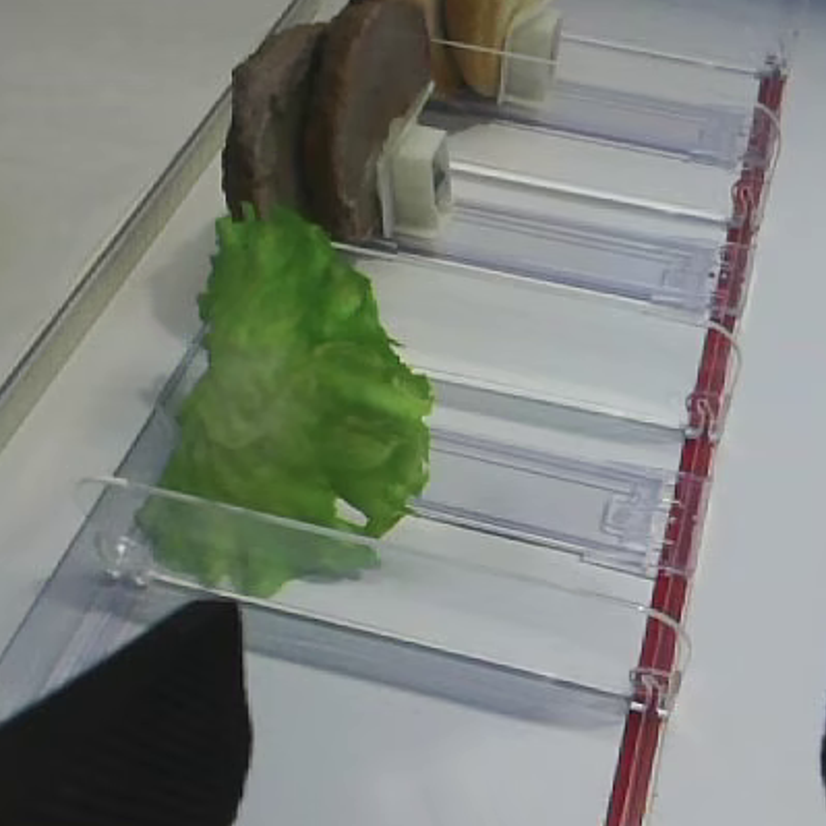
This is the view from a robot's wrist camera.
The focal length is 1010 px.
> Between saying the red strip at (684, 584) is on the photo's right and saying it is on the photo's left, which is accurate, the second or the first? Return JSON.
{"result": "the first"}
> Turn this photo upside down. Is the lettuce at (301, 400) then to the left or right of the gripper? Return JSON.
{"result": "right"}
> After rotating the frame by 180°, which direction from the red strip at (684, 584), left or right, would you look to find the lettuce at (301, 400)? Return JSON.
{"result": "right"}
